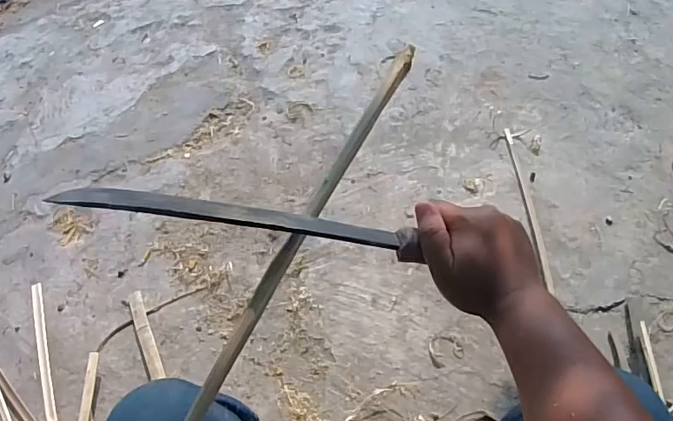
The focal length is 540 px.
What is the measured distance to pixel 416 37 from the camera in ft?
4.42

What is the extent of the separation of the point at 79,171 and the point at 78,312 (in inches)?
15.36

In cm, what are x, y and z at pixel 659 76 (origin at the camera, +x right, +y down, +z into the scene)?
(83.9, -40.6, 120.6)

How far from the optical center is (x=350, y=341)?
869 millimetres

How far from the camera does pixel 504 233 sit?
429 mm

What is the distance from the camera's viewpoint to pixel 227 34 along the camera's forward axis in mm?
1466

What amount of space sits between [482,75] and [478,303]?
3.111 ft

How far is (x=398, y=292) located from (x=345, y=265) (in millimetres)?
110

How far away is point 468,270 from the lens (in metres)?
0.41

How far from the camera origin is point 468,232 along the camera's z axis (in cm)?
42.0

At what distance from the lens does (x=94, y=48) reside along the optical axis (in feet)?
5.07

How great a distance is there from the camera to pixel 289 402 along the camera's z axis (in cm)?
82.2

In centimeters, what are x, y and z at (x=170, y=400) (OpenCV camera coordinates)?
(-15.1, 16.7, 44.3)

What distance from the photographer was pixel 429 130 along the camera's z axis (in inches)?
44.87

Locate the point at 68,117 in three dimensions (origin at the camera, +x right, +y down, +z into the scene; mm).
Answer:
(-709, -285, 1311)
